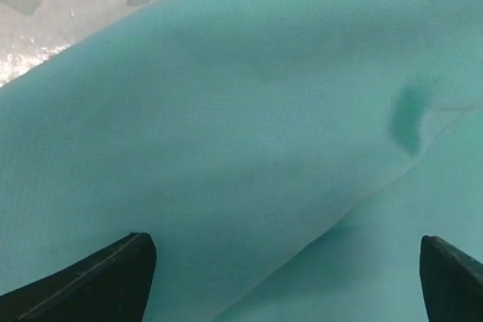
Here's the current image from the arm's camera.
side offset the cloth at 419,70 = Right: 5 cm
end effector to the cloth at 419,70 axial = 5 cm
